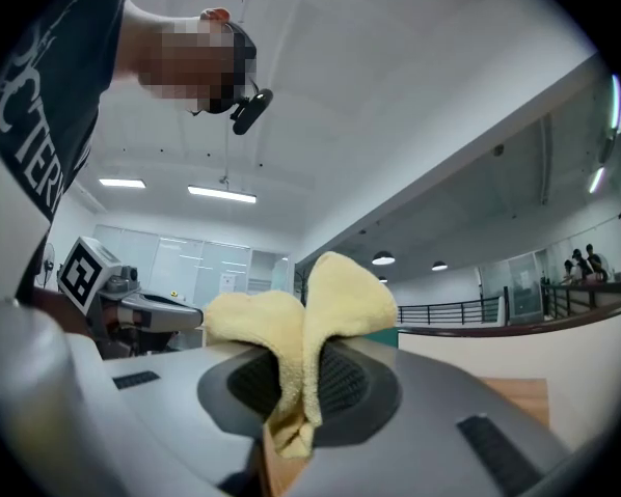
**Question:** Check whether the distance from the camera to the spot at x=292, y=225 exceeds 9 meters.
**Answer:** no

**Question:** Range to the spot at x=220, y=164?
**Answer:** about 2.61 meters

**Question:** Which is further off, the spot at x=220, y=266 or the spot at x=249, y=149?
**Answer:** the spot at x=220, y=266

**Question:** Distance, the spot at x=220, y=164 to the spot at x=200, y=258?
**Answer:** about 1.96 meters

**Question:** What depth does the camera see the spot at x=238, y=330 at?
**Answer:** about 0.08 meters

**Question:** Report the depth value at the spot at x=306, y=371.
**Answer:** about 0.09 meters

